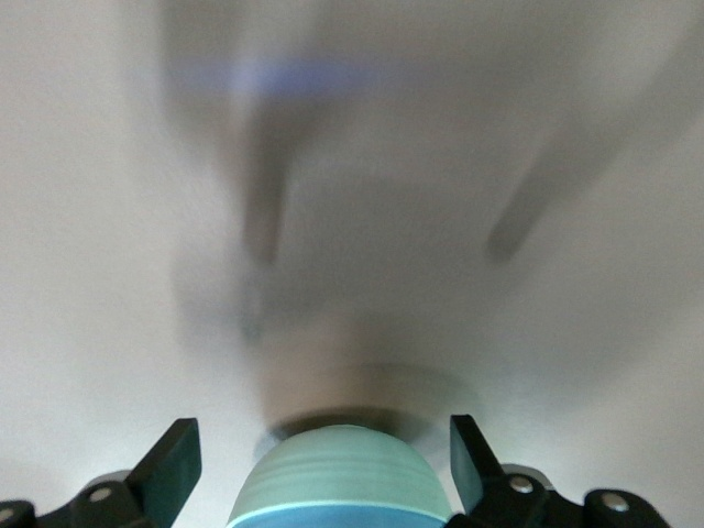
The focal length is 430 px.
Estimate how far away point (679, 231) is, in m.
0.160
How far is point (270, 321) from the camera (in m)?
0.197
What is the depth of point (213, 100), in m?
0.129
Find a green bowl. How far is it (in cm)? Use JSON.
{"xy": [342, 468], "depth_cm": 17.6}
